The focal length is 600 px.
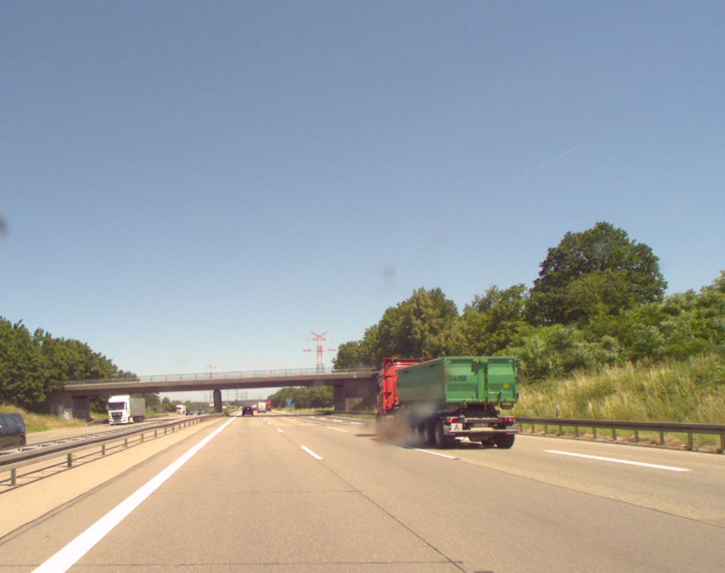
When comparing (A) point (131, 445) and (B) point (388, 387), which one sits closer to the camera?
(A) point (131, 445)

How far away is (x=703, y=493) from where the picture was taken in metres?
10.7

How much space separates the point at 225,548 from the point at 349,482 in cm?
590

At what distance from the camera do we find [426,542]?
6.55 meters

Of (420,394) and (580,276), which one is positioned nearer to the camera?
(420,394)

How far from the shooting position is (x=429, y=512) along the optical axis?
847 cm

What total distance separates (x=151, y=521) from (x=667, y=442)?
20.3 m

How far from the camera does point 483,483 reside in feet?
38.0

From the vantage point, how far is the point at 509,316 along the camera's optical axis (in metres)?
79.5

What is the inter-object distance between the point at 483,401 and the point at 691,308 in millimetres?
26040

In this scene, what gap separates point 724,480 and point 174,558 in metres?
11.1

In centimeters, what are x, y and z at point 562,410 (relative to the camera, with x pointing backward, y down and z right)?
(-3305, 650, 992)

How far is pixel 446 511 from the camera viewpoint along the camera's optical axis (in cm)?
854

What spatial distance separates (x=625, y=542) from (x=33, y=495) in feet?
29.7

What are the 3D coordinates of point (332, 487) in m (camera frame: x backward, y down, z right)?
(-10.85, 3.66, -0.58)

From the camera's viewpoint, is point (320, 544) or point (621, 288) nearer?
point (320, 544)

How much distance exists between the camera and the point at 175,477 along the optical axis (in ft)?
39.9

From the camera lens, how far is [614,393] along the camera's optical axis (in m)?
31.0

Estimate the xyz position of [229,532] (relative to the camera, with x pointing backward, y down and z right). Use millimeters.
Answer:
(-6658, 2868, -1581)

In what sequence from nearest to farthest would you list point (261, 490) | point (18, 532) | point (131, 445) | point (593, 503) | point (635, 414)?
point (18, 532) → point (593, 503) → point (261, 490) → point (131, 445) → point (635, 414)

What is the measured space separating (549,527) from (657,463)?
9.64m

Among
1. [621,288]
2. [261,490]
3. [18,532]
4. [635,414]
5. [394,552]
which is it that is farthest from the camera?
[621,288]

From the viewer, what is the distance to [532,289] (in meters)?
79.6
